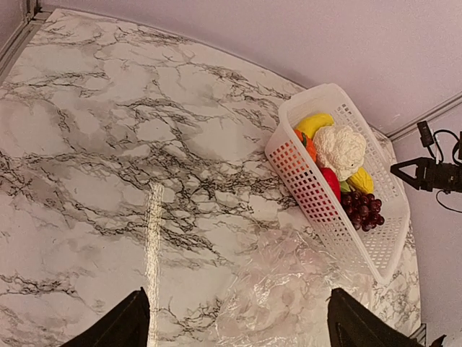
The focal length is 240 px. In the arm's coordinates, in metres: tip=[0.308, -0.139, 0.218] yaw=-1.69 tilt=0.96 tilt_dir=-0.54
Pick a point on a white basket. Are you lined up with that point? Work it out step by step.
White basket: pixel (382, 252)
Spot straight below the gripper: (150, 285)
Offset right in the picture ≈ 0.402 m
Offset up in the picture ≈ 0.035 m
Picture right, in the arm's axes = (cos(yaw), sin(yaw)) = (cos(-1.69), sin(-1.69)) = (-0.119, -0.993)
Picture up, in the arm's axes = (-sin(yaw), cos(yaw)) = (0.993, -0.119)
Move = offset right × picture right + offset up × picture up = 0.402 × (-0.119, -0.993) + 0.035 × (0.993, -0.119) = (-0.013, -0.403) m
Goal = tip + move = (0.308, -0.139) + (-0.013, -0.403) = (0.295, -0.542) m
Length of the move = √((-0.013)² + (-0.403)²) = 0.403 m
Lined up (within 0.02 m)? 0.403 ≥ 0.02, so no
